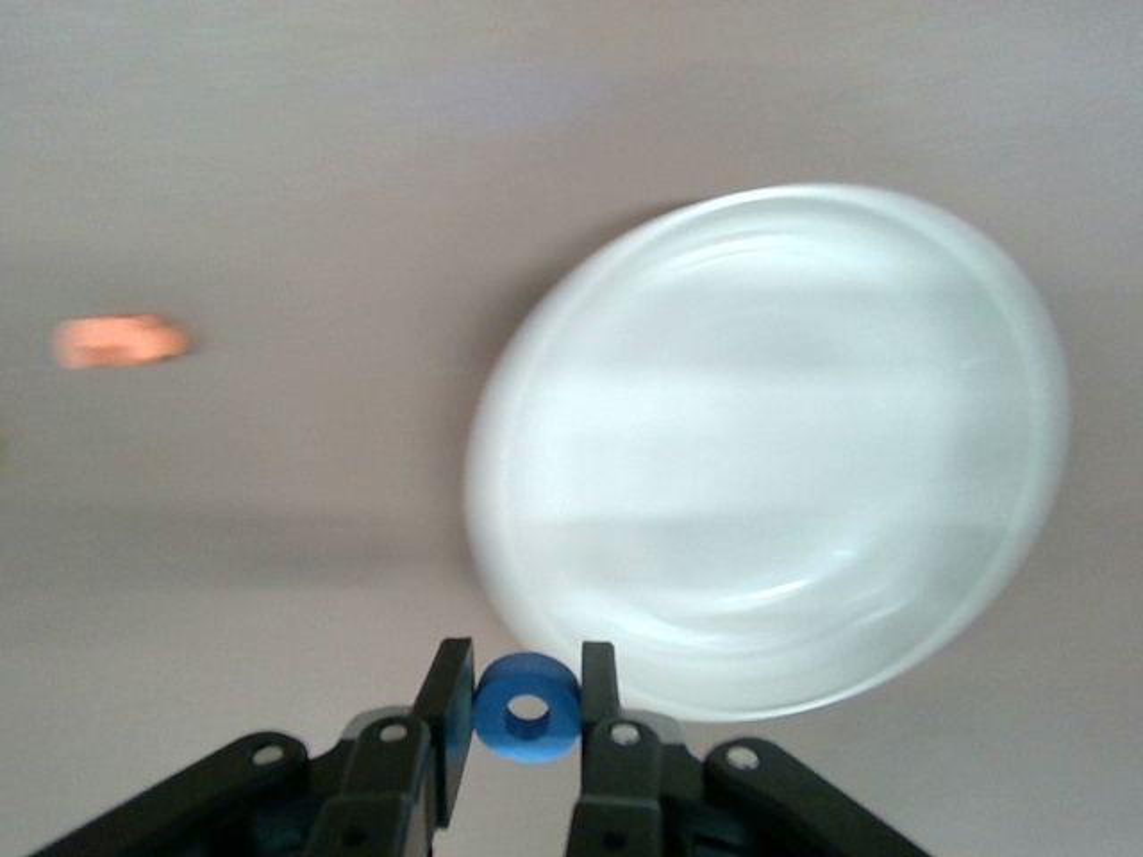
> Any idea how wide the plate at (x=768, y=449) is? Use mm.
I'd say 228 mm.
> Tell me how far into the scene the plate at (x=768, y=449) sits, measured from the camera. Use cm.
It's 25.3 cm away.
